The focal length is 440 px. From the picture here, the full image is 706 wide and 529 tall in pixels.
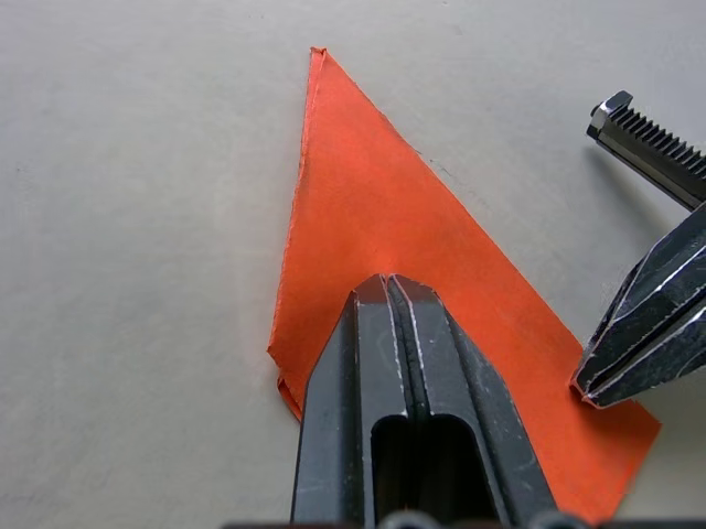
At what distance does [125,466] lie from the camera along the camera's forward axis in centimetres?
7.5

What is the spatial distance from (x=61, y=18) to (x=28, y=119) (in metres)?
0.035

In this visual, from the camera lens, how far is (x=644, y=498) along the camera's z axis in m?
0.109

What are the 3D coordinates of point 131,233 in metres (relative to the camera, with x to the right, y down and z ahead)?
(-0.049, -0.006, 0.096)

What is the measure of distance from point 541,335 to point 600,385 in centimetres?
1.7

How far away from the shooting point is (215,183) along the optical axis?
0.109m

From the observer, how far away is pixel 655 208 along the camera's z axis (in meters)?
0.158

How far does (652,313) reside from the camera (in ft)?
0.328

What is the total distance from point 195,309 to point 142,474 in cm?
3.2

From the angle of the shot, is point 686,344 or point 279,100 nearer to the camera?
point 686,344

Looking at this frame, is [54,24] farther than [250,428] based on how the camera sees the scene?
Yes

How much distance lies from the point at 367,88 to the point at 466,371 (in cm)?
10.5

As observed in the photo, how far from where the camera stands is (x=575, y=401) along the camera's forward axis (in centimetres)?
10.5

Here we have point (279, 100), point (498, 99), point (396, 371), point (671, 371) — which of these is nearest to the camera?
point (396, 371)

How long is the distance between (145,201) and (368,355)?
0.222 ft

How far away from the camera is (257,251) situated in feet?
0.337

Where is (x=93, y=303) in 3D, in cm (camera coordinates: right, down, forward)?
(-5.2, 0.8, 8.7)

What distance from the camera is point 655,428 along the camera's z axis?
0.117 meters

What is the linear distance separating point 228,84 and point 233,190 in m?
0.036

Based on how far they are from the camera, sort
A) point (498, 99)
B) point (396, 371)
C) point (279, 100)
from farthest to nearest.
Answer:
point (498, 99), point (279, 100), point (396, 371)

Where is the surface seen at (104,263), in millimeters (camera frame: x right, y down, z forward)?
(-52, 0, 91)

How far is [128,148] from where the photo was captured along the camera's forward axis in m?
0.105
